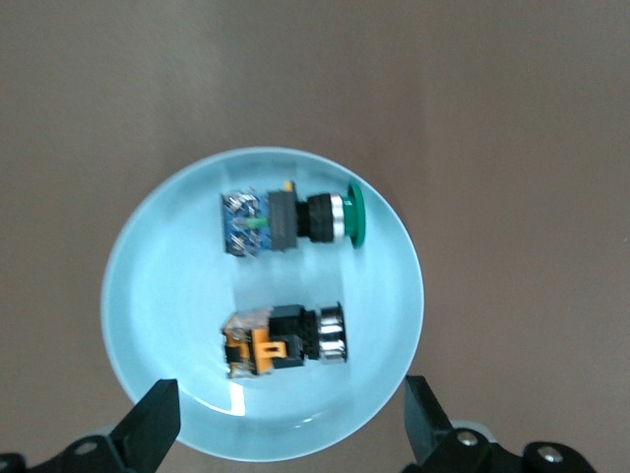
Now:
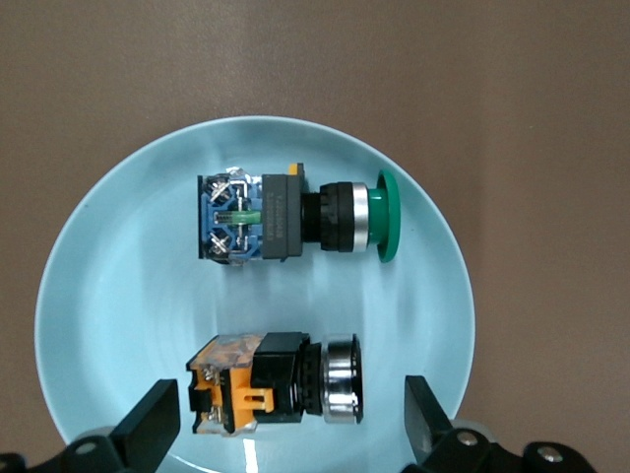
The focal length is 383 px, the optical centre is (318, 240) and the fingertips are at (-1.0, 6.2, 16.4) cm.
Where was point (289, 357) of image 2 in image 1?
[293, 320]
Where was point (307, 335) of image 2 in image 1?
[303, 306]
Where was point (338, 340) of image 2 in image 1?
[327, 306]
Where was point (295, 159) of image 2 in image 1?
[286, 176]
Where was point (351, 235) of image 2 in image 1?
[332, 231]
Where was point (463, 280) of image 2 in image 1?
[414, 262]
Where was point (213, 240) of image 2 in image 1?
[234, 240]
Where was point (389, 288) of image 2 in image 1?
[360, 267]
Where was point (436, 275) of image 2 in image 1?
[394, 257]
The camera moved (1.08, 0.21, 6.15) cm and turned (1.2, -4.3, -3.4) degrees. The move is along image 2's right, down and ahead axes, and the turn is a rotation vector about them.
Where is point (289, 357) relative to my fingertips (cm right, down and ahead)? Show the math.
In image 1: (293, 320)
Lens distortion: small
With the camera's turn undone = (293, 320) rotated by (-1.2, 4.3, 3.4) degrees = (317, 327)
Disparity in y = 327 - 357 = -30 px
Pixels from centre = 327 - 240 = 87 px
Depth = (focal length * move down - pixels from centre * move ahead) / disparity = (383 * 0.21 - 87 * 6.15) / (-30) = (80.43 - 535.05) / (-30) = -454.62 / (-30) = 15.2 cm
Right of the camera = (x - centre x) * depth / focal length = (289 - 318) * 15.2 / 383 = -1.2 cm
Down from the camera = (y - centre y) * depth / focal length = (357 - 240) * 15.2 / 383 = 4.6 cm
From the fingertips = (right, down, depth) - fingertips = (-1.2, 4.6, 15.2) - (-1.0, 6.2, 16.4) = (-0.2, -1.6, -1.2) cm
Between the fingers? maybe
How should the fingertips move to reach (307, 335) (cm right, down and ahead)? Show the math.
In image 1: (303, 306)
Lens distortion: small
With the camera's turn undone = (303, 306) rotated by (-1.2, 4.3, 3.4) degrees = (328, 314)
Disparity in x = 328 - 307 = 21 px
Pixels from centre = 328 - 318 = 10 px
Depth = (focal length * move right - pixels from centre * move ahead) / disparity = (383 * 1.08 - 10 * 6.15) / 21 = (413.64 - 61.5) / 21 = 352.14 / 21 = 16.8 cm
Right of the camera = (x - centre x) * depth / focal length = (307 - 318) * 16.8 / 383 = -0.5 cm
Down from the camera = (y - centre y) * depth / focal length = (335 - 240) * 16.8 / 383 = 4.2 cm
From the fingertips = (right, down, depth) - fingertips = (-0.5, 4.2, 16.8) - (-1.0, 6.2, 16.4) = (0.5, -2.0, 0.4) cm
Between the fingers? no
